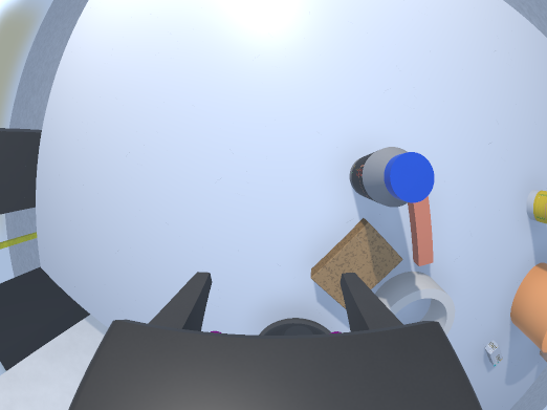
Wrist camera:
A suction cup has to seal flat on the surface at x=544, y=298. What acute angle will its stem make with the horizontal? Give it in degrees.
about 0°
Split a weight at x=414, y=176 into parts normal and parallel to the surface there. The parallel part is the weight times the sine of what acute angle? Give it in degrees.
about 0°
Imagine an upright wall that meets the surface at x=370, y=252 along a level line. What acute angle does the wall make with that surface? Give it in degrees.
about 90°
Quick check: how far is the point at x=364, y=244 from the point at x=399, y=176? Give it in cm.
about 11 cm
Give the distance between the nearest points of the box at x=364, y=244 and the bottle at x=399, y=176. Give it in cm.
about 2 cm
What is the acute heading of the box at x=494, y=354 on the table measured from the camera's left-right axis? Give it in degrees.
about 47°
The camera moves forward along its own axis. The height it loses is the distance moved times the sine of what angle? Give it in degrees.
about 78°
